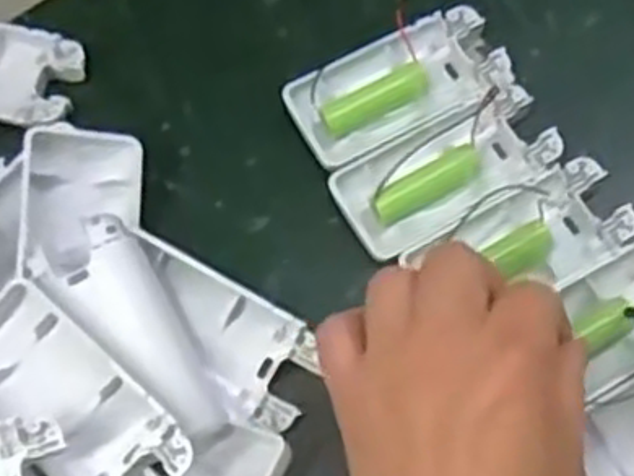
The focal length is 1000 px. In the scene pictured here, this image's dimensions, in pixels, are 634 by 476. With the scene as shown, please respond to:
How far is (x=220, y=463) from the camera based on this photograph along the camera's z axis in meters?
0.388

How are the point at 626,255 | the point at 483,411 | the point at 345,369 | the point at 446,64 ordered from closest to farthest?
the point at 483,411, the point at 345,369, the point at 626,255, the point at 446,64

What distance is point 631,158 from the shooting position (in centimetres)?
43.3

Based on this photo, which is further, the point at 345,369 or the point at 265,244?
the point at 265,244

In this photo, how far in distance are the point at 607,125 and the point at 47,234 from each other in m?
0.242

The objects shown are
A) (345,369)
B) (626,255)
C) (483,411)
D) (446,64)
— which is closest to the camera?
(483,411)

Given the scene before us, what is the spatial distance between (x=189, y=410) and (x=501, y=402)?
127 millimetres

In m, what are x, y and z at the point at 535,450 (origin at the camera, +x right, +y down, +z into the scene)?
(0.069, 0.068, 0.312)

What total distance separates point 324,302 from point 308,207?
4.9 centimetres

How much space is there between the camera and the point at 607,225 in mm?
412

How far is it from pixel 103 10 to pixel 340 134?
0.131 meters

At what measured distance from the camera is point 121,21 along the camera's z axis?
0.476m

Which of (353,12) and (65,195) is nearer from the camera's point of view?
(65,195)

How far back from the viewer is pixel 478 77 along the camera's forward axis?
449mm

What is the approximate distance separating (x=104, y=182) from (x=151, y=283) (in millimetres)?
58

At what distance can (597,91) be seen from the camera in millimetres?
449

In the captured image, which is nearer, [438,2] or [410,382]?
[410,382]

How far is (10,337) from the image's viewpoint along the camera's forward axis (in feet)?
1.260

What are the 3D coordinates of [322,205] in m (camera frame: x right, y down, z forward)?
(0.003, -0.014, 0.432)

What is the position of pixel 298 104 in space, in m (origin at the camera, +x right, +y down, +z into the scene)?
(-0.008, -0.058, 0.440)

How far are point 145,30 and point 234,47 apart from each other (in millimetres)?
42

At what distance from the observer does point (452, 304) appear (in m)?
0.334

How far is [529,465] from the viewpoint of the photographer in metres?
0.309
